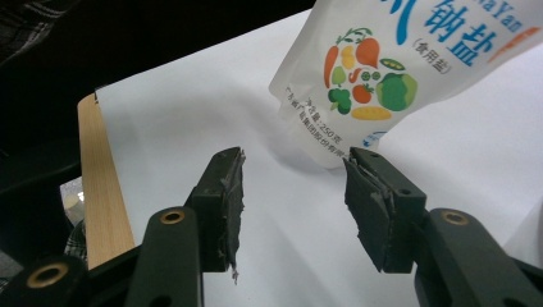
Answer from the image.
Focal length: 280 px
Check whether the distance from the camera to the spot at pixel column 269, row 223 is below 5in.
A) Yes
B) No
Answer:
B)
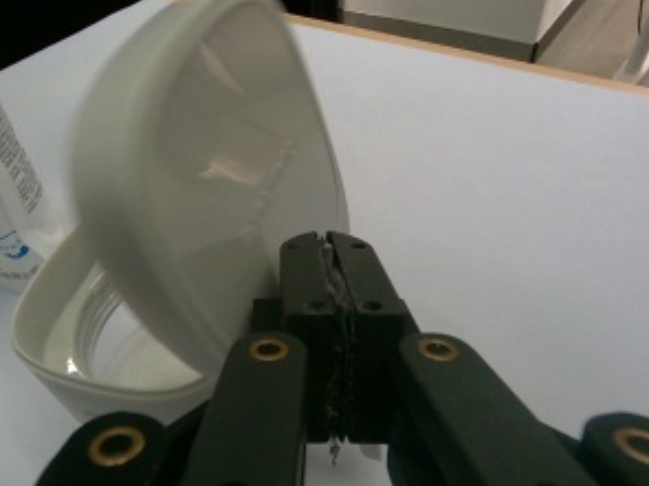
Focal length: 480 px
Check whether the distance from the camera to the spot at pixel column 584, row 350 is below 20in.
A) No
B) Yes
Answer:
B)
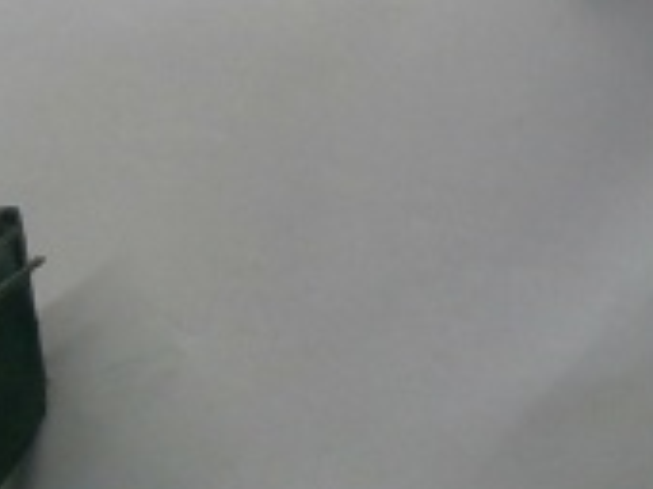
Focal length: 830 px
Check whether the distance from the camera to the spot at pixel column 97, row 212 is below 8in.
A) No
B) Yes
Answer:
B)
